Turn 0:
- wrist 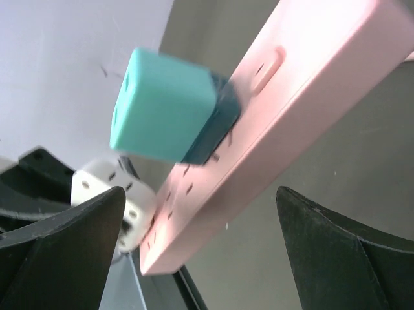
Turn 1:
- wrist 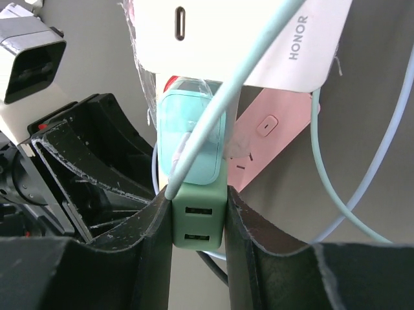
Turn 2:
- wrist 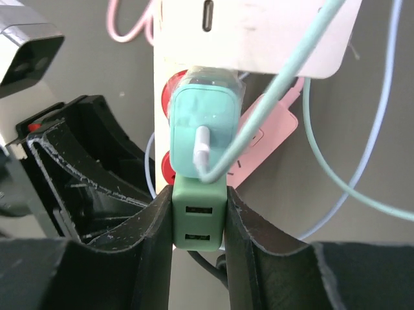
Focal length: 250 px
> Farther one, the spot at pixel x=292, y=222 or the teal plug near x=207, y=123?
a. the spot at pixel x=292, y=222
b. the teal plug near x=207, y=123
a
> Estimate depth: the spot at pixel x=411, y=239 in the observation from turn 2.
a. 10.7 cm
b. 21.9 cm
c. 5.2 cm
b
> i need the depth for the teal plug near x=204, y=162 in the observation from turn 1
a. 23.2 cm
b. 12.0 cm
b
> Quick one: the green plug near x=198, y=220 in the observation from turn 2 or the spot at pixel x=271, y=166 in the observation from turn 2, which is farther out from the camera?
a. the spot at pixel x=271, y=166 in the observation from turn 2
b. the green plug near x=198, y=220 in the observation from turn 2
a
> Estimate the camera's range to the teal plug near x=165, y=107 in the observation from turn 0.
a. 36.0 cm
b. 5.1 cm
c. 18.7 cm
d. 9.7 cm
d
